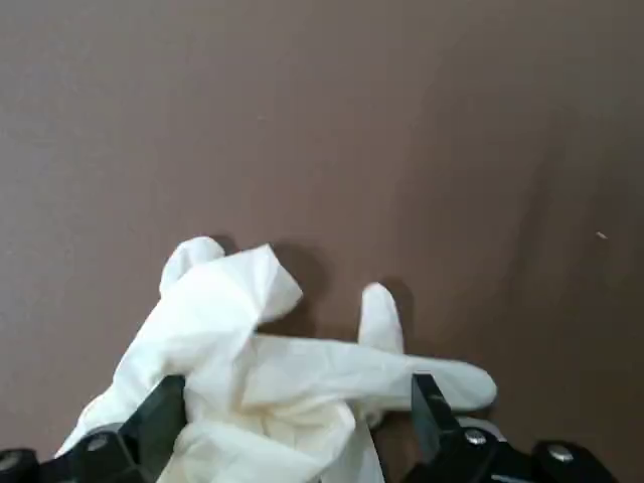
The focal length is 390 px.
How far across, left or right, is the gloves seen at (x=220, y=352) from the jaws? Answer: 26 millimetres left, approximately.
